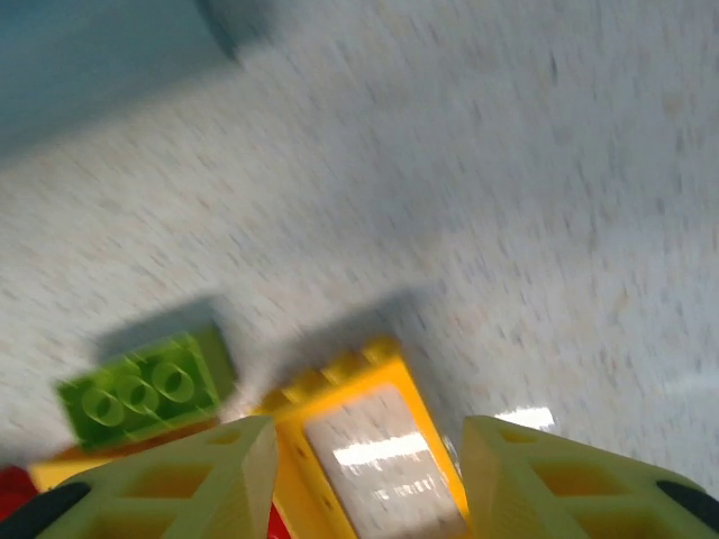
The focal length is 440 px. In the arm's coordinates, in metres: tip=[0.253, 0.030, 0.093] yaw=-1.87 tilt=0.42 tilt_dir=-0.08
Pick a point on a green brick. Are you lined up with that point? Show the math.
Green brick: at (146, 389)
Spot straight below the gripper: (383, 365)
Error right in the picture ≈ -0.092 m
Error up in the picture ≈ -0.013 m
Picture right, in the arm's axes = (cos(yaw), sin(yaw)) = (cos(-1.87), sin(-1.87)) = (-0.295, -0.956)
Picture up, in the arm's axes = (-sin(yaw), cos(yaw)) = (0.956, -0.295)
Move = error right × picture right + error up × picture up = -0.092 × (-0.295, -0.956) + (-0.013) × (0.956, -0.295) = (0.015, 0.092) m
Target = tip + move = (0.253, 0.030) + (0.015, 0.092) = (0.268, 0.122) m
Distance to move = √(0.015² + 0.092²) = 0.093 m
Lined up (within 0.02 m)? 0.093 ≥ 0.02, so no
